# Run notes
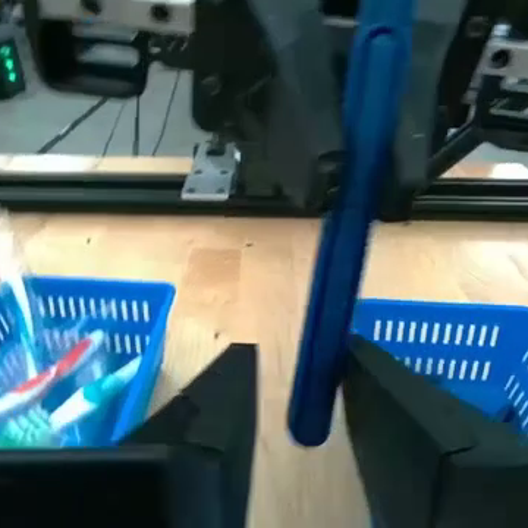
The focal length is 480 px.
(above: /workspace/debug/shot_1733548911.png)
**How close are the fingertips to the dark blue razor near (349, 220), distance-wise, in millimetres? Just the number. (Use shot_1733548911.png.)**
37

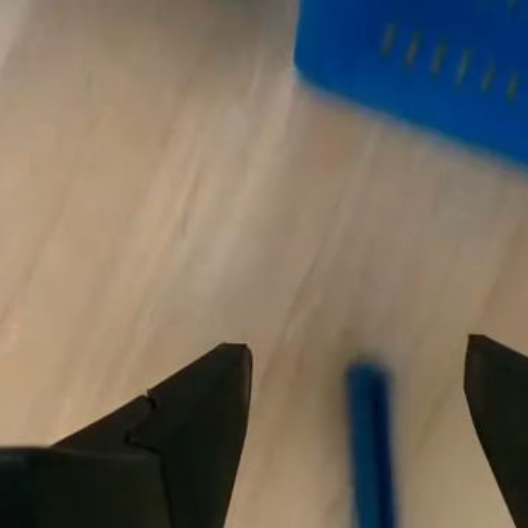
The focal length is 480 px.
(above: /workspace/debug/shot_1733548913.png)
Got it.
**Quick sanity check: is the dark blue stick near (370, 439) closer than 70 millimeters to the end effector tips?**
yes

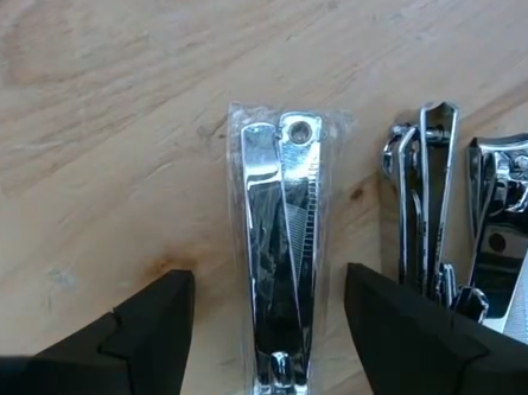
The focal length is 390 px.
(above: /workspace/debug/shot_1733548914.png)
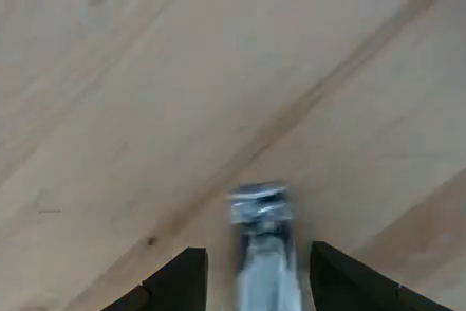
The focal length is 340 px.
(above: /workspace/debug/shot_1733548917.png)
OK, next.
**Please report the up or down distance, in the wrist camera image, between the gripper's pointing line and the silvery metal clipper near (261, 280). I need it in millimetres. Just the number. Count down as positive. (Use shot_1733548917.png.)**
+8

